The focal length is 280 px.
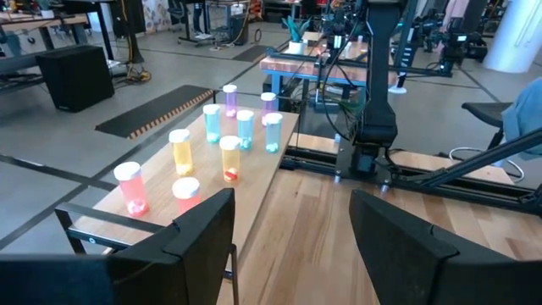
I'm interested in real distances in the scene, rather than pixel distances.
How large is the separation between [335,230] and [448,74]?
1.402 meters

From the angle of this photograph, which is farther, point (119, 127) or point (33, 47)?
point (33, 47)

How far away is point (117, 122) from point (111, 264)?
3188mm

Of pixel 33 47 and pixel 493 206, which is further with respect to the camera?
pixel 33 47

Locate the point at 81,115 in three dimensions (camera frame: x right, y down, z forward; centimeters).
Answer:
(-203.3, -41.7, 289.2)

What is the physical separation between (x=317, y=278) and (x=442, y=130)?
288.6 cm

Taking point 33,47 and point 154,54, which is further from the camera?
point 154,54

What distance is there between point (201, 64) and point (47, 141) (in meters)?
2.753

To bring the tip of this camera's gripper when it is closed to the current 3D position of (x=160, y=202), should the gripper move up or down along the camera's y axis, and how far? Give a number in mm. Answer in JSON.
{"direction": "down", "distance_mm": 42}

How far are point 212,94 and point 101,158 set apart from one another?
1.655 metres

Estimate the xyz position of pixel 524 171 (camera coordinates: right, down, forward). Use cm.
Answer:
(178.1, 11.9, 191.9)

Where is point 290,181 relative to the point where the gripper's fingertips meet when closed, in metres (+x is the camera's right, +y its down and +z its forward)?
(0.030, 0.043, 0.527)

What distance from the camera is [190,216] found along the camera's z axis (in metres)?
0.078

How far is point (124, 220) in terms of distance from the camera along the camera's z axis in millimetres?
274

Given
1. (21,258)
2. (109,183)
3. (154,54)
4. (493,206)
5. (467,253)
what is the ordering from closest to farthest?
(21,258), (467,253), (493,206), (109,183), (154,54)

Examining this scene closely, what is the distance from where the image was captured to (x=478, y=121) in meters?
2.951

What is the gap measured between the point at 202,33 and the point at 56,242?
17.971 ft

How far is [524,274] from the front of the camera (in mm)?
42

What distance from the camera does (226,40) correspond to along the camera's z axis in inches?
229.99

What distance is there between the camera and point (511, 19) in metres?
4.310

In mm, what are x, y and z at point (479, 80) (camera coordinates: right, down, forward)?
(3262, -1164, 4275)

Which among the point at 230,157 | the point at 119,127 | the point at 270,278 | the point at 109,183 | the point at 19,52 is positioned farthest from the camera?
the point at 19,52

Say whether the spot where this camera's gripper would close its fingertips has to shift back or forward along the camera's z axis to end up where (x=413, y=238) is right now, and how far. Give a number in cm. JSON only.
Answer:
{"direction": "back", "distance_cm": 4.2}

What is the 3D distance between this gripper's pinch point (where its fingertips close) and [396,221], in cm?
4.1

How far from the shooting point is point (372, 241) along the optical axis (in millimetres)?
88

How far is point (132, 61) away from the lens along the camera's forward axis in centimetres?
443.4

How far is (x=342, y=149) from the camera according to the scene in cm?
71.6
